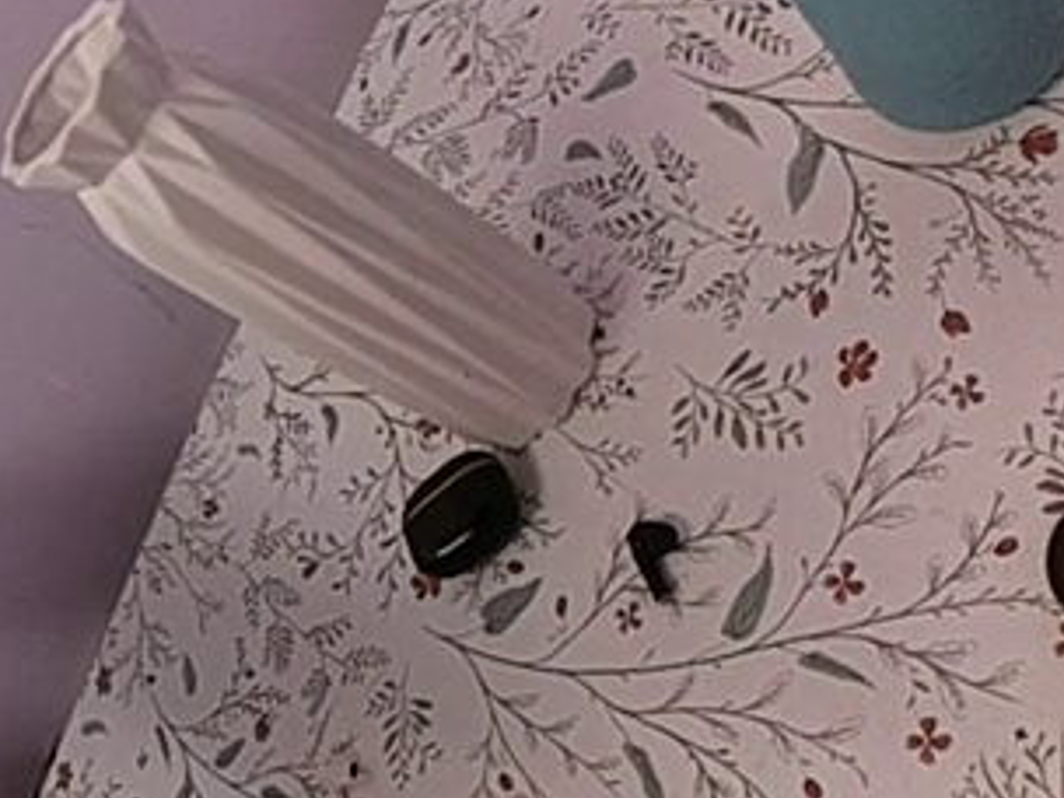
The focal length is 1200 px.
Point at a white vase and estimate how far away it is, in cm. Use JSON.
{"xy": [236, 190], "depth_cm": 37.3}
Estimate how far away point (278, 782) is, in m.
0.54
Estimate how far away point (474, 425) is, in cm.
48.7
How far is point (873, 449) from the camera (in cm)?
38.0
